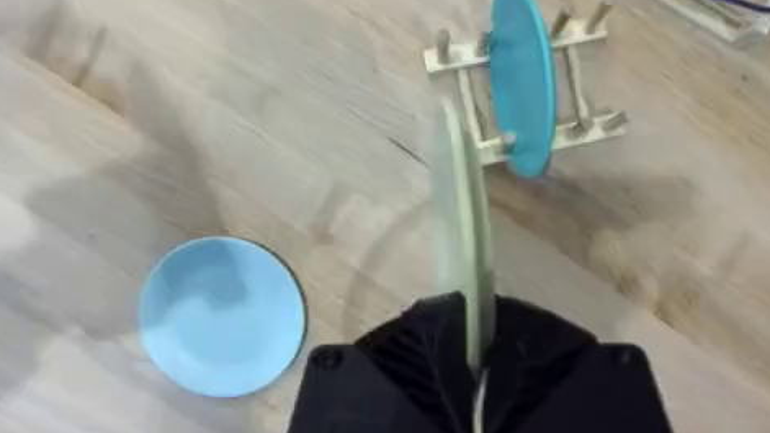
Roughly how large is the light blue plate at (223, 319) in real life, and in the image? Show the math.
Actual span ≈ 11.6 cm
Edges: (139, 316), (304, 316)
Span in pixels = 304 - 139 = 165 px
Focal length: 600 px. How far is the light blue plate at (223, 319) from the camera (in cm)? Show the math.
Distance from the camera = focal length · actual span / span in pixels = 600 · 11.6 / 165 = 42.2 cm
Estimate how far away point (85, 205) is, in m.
0.417
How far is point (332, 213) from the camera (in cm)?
42.6
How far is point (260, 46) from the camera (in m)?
0.413
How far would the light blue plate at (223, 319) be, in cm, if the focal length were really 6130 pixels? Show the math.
Distance from the camera = focal length · actual span / span in pixels = 6130 · 11.6 / 165 = 431.0 cm
